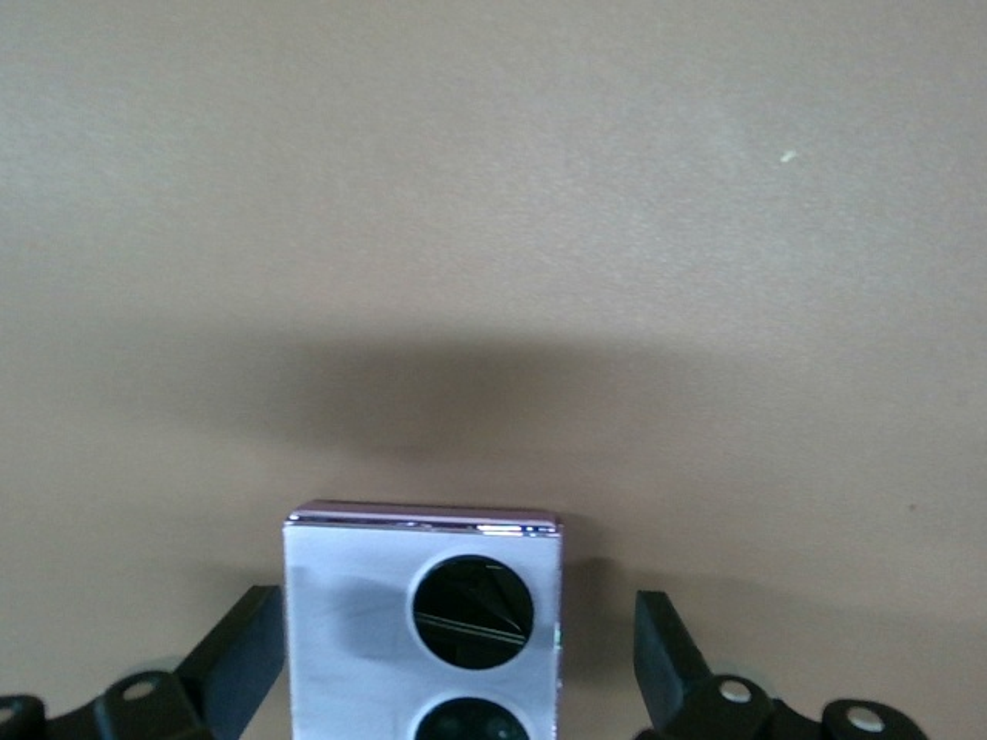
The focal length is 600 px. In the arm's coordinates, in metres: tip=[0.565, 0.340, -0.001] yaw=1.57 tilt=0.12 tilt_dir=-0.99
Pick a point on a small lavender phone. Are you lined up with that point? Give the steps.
Small lavender phone: pixel (423, 608)
Spot straight below the gripper: (460, 603)
Error right in the picture ≈ -0.008 m
Error up in the picture ≈ 0.004 m
Picture right, in the arm's axes = (cos(yaw), sin(yaw)) = (cos(1.57), sin(1.57)) = (0.001, 1.000)
Picture up, in the arm's axes = (-sin(yaw), cos(yaw)) = (-1.000, 0.001)
Move = error right × picture right + error up × picture up = -0.008 × (0.001, 1.000) + 0.004 × (-1.000, 0.001) = (-0.004, -0.008) m
Target = tip + move = (0.565, 0.340) + (-0.004, -0.008) = (0.561, 0.332) m
Length of the move = √((-0.004)² + (-0.008)²) = 0.009 m
Lined up (within 0.02 m)? 0.009 < 0.02, so yes
